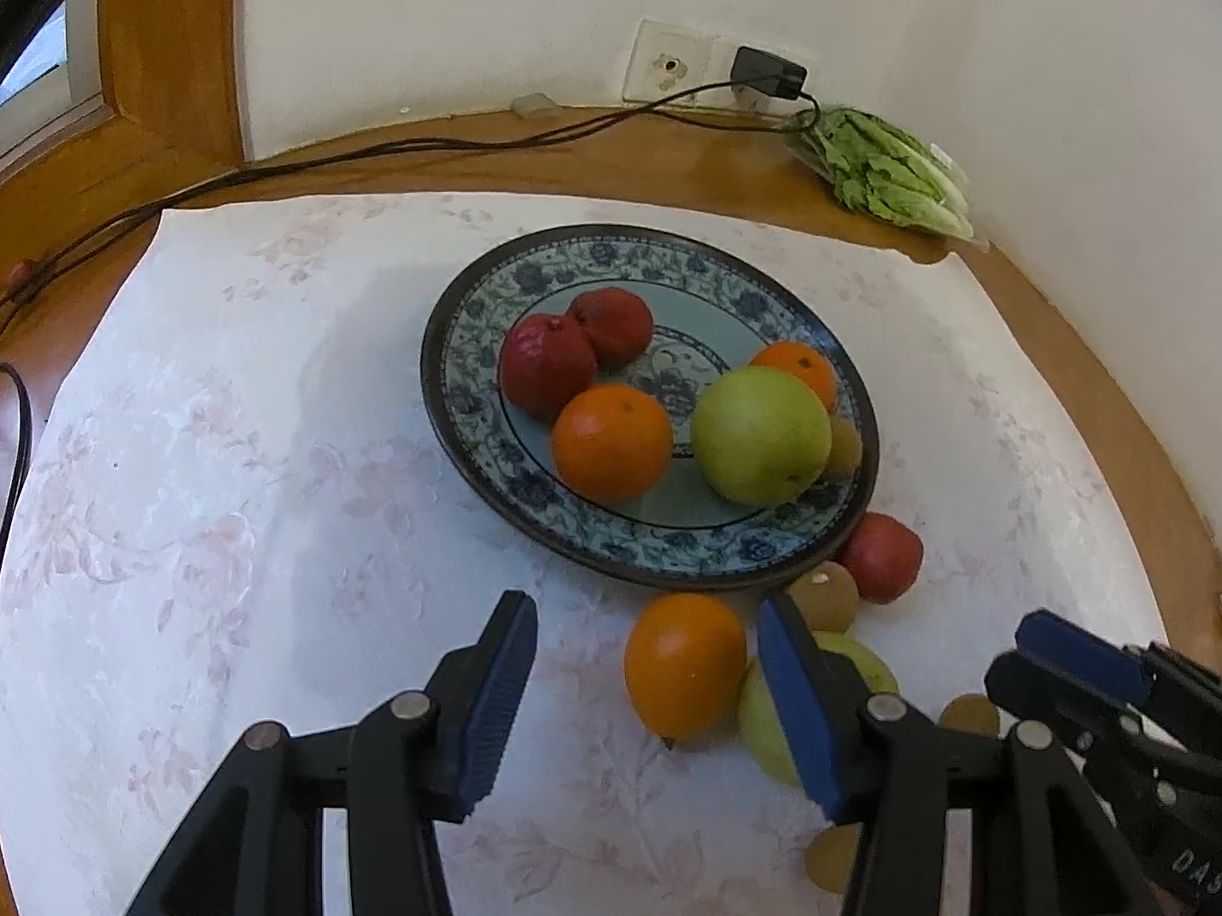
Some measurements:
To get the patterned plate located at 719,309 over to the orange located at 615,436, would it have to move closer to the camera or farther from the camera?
closer
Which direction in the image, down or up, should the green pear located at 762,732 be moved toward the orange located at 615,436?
up
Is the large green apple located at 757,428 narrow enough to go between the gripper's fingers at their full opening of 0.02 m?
No.
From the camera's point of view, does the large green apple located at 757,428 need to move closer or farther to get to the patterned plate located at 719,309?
farther
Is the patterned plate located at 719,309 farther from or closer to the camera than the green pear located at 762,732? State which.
farther
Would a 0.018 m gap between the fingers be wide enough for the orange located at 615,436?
No.
